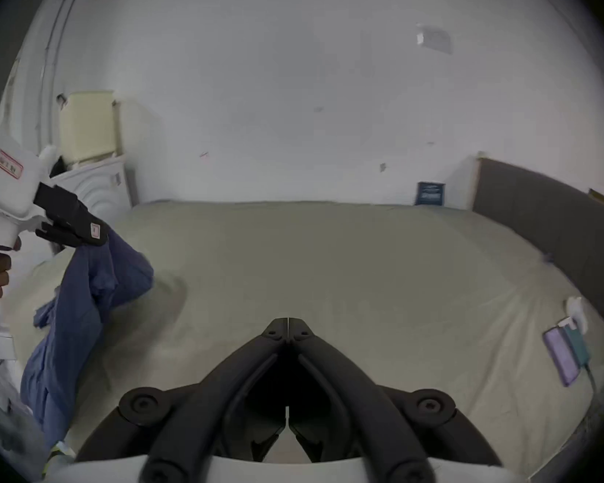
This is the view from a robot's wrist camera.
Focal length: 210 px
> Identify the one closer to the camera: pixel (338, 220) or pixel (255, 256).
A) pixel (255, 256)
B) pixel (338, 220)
A
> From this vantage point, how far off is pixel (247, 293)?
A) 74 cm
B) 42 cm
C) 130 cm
B
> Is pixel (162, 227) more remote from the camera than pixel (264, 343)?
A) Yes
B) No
A
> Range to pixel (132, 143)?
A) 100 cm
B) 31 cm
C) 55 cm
A
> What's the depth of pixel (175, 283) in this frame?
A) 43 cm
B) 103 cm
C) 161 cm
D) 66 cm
A
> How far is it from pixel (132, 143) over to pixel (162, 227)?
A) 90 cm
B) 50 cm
A
